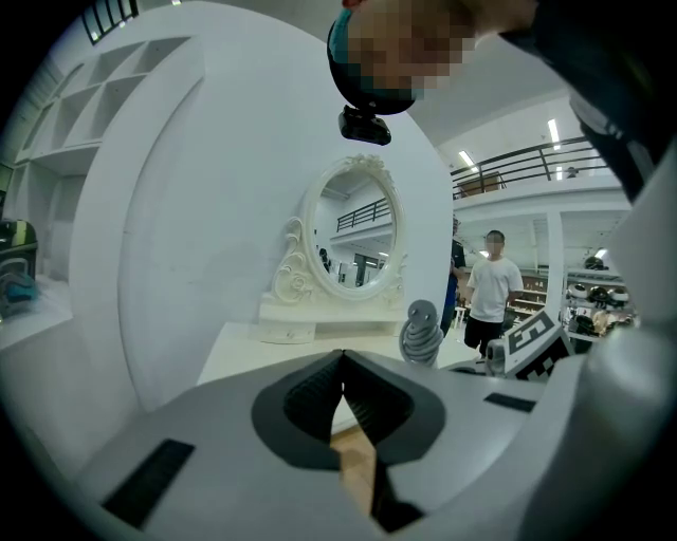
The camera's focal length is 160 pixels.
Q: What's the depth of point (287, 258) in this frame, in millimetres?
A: 535
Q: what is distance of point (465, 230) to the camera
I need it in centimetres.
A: 307.1
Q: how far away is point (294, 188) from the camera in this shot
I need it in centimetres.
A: 56.8
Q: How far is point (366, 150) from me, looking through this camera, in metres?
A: 0.702
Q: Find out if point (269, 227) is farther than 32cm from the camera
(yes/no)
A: Yes
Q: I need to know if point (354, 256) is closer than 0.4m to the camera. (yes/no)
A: No
